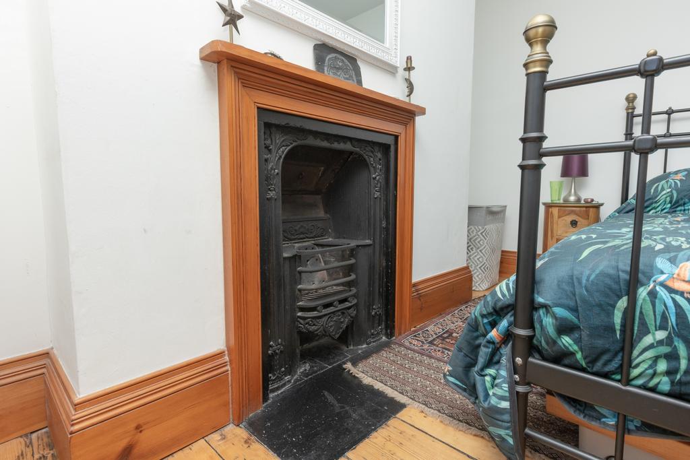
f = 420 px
End to end, the patterned waste bin spans about 0.56 m.
The longest measurement of the table lamp is around 0.29 m.
For the table lamp, the width is 0.17 m.
